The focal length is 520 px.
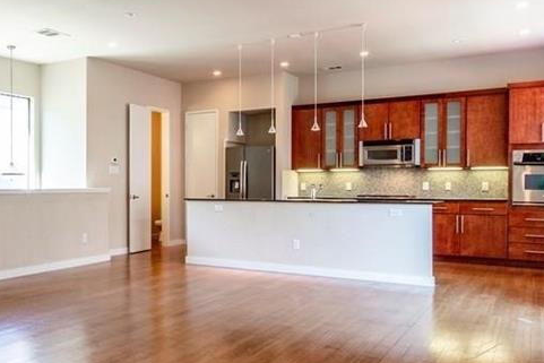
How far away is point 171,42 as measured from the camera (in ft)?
22.8

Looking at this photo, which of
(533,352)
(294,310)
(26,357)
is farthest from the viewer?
(294,310)

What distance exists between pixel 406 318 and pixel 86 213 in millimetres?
4558

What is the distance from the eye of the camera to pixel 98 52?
7.33 meters

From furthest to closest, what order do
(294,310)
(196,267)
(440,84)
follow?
(440,84) > (196,267) > (294,310)

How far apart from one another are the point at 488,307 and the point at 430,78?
14.8ft

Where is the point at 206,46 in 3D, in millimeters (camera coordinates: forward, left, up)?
(7292, 964, 1896)

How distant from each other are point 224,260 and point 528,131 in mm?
4396

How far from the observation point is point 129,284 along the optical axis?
5.79 m

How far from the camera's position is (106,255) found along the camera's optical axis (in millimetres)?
7571

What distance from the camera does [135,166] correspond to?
28.2 ft

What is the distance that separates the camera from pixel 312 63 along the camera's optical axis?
8.68 m

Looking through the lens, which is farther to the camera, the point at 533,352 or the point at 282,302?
the point at 282,302

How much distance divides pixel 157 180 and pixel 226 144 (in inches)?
62.8

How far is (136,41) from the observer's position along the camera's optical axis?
680 centimetres

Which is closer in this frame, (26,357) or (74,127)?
(26,357)

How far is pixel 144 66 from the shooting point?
8.34 m

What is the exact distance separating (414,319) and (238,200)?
303cm

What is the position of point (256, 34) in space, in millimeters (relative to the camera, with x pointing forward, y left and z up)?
(6828, 253, 1907)

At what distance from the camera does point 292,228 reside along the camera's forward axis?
22.4 ft

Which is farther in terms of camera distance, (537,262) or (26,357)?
(537,262)

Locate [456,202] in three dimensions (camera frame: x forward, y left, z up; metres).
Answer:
(8.17, -2.55, -0.30)

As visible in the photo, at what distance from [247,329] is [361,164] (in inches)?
201
